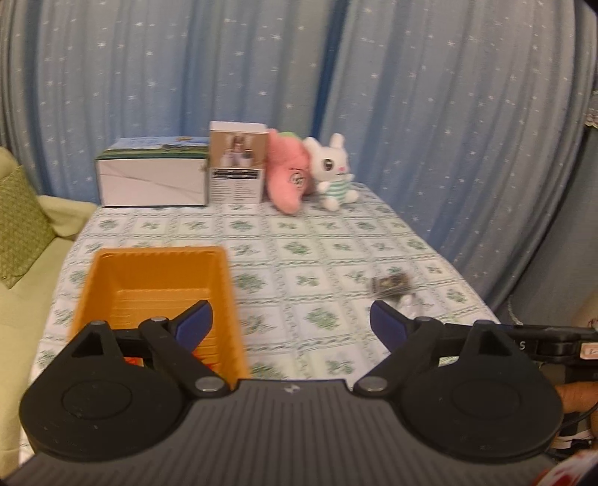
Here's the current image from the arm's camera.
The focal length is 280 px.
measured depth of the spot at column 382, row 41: 26.2 in
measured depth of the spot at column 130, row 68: 28.2 in
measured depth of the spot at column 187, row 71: 30.9 in
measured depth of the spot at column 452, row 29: 25.6 in
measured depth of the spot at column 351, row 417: 1.9 in
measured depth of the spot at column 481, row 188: 39.2 in
